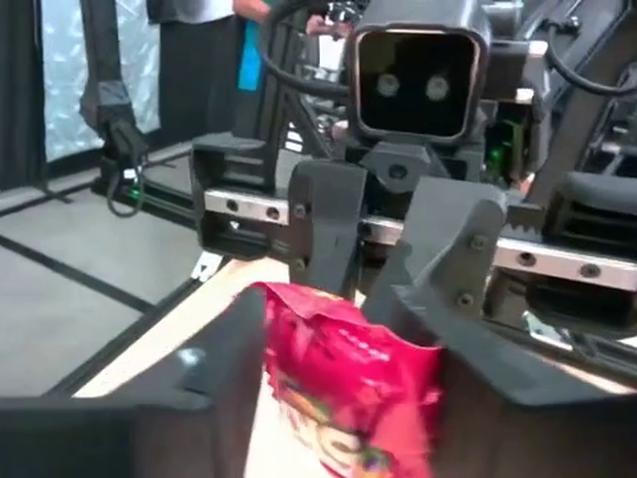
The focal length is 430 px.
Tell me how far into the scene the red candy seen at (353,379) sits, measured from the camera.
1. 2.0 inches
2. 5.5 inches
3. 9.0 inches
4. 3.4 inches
4. 3.4 inches
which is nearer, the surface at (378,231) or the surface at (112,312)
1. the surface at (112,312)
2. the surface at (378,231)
2. the surface at (378,231)
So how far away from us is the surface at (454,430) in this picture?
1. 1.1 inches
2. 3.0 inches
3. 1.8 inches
2. 3.0 inches
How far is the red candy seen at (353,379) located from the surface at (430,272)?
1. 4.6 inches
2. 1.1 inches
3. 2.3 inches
3. 2.3 inches
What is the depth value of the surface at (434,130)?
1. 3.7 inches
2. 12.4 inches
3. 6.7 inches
3. 6.7 inches
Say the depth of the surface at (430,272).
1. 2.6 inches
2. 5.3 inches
2. 5.3 inches
